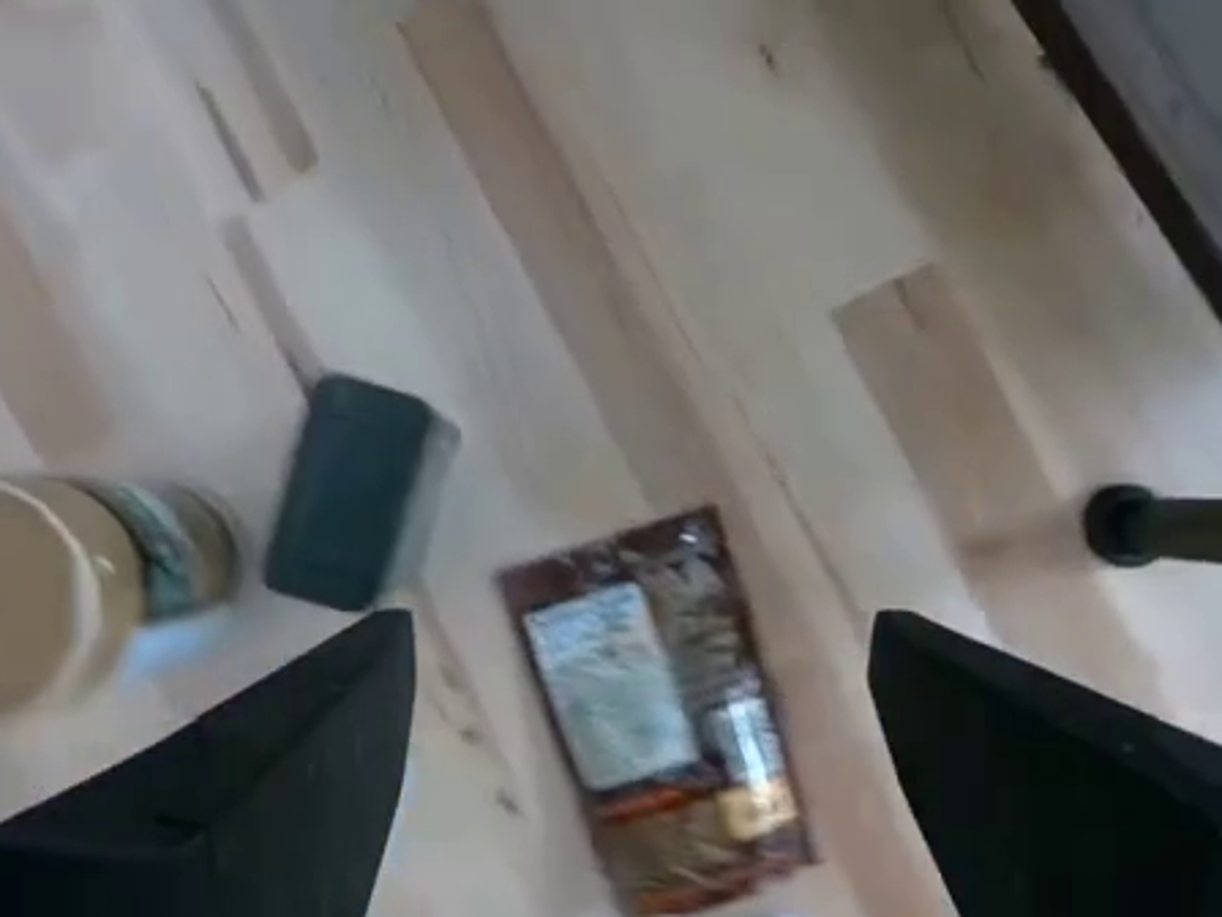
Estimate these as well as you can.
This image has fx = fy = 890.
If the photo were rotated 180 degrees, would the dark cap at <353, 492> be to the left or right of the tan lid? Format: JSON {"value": "left"}
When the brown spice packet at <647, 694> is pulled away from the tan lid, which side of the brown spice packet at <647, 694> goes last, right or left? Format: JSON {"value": "left"}
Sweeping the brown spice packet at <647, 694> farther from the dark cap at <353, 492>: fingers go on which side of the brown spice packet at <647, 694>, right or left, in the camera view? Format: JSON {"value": "left"}
